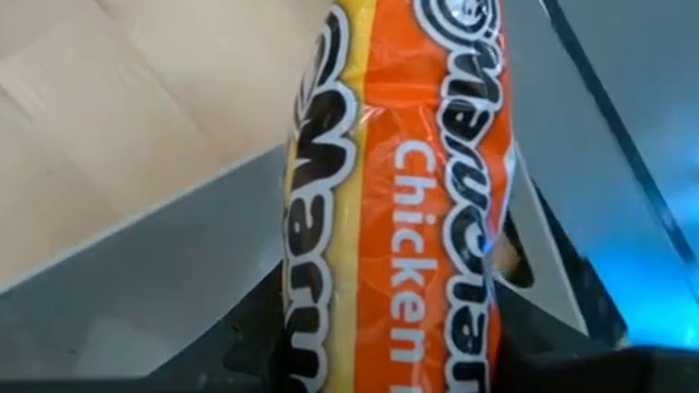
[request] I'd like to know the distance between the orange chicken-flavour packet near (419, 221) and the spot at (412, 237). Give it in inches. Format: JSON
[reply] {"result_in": 0.1}
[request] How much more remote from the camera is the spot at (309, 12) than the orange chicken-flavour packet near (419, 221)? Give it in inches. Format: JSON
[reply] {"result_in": 6.1}
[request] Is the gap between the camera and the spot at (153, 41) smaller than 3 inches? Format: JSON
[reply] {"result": false}
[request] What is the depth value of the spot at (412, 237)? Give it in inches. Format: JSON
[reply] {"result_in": 2.6}
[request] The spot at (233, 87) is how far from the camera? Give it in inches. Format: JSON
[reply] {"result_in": 7.9}
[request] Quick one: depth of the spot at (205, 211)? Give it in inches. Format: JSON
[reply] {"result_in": 7.6}
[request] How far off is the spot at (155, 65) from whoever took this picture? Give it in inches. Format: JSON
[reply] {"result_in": 7.3}
